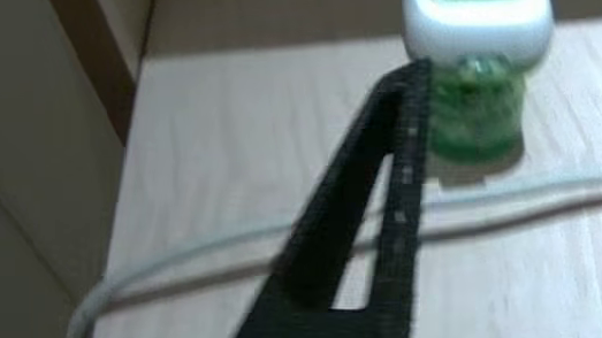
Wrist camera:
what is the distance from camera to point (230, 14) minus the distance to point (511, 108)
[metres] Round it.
0.11
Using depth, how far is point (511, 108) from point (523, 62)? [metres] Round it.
0.04
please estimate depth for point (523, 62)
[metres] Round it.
0.24
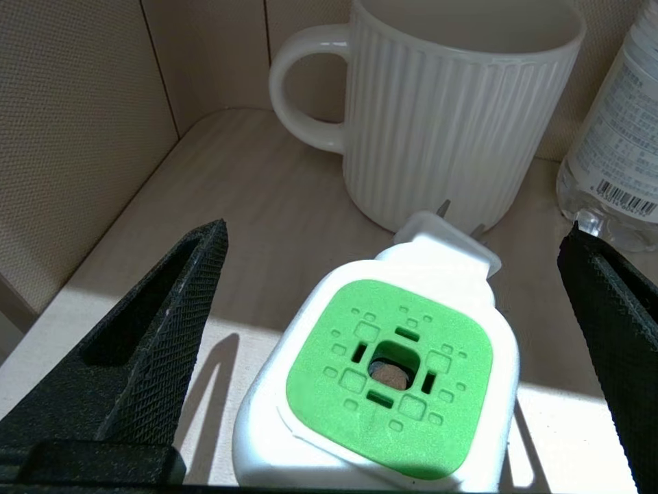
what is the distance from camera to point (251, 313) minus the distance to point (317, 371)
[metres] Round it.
0.11
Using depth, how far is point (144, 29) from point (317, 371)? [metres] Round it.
0.21
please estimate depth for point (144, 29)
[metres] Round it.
0.22
